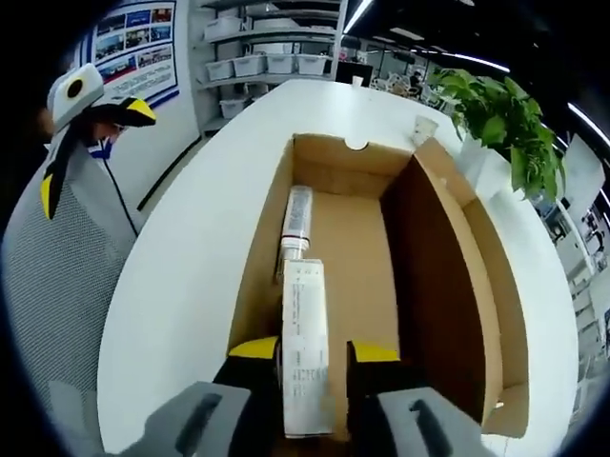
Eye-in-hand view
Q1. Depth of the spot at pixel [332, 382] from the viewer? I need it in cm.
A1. 14.4cm.

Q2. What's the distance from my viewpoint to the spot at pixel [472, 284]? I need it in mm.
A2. 112mm.

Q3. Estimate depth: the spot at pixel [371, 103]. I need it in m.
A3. 0.705m.

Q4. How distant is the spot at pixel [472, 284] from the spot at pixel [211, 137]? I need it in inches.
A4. 102.0in.

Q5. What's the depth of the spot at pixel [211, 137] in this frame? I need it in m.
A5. 1.900m.

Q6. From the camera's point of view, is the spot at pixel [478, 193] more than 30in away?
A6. No.

